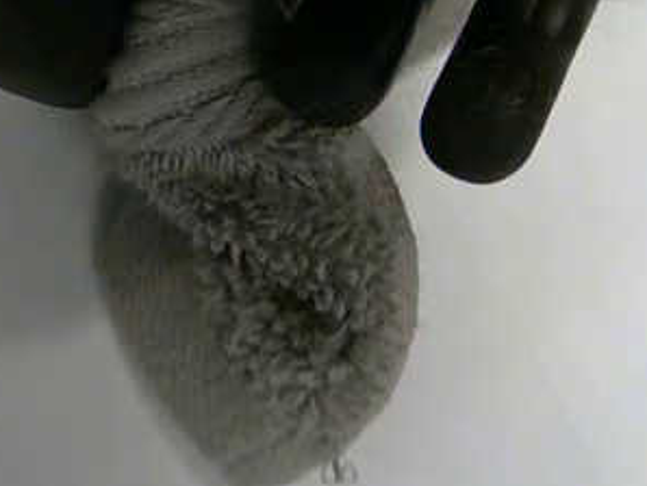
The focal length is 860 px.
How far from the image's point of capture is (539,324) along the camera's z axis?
18.3 cm

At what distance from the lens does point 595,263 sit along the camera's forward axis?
0.659 feet

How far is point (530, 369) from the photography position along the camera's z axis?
17.7 cm

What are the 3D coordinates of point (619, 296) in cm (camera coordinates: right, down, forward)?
(6.6, 1.1, 20.2)

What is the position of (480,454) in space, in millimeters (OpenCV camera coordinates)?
(28, 38, 162)

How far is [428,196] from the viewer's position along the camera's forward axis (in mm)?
172

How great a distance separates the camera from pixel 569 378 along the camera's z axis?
0.601ft

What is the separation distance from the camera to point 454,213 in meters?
0.176

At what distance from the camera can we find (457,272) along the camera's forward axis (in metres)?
0.172

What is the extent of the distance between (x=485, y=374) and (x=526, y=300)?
22 mm

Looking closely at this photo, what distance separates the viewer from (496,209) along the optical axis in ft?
0.607

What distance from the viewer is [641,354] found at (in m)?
0.201

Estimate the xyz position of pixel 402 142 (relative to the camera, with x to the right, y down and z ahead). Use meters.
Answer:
(0.015, -0.020, 0.172)
